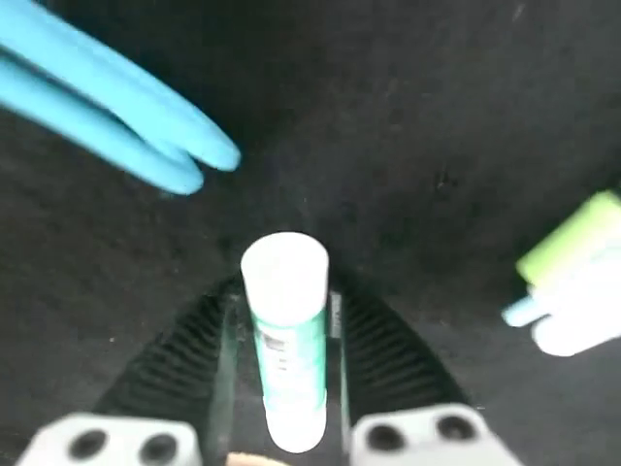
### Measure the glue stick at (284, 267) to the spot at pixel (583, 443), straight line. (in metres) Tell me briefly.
Roughly 0.132 metres.

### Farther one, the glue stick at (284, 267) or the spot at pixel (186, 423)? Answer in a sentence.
The glue stick at (284, 267) is more distant.

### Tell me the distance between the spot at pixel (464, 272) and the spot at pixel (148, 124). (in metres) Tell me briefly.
Approximately 0.086 metres.

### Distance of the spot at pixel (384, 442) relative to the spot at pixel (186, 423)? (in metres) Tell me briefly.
Just about 0.035 metres.

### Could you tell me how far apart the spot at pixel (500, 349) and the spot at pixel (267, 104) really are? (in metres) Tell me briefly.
0.100 metres or so.

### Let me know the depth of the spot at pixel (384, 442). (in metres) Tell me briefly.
Close to 0.076 metres.

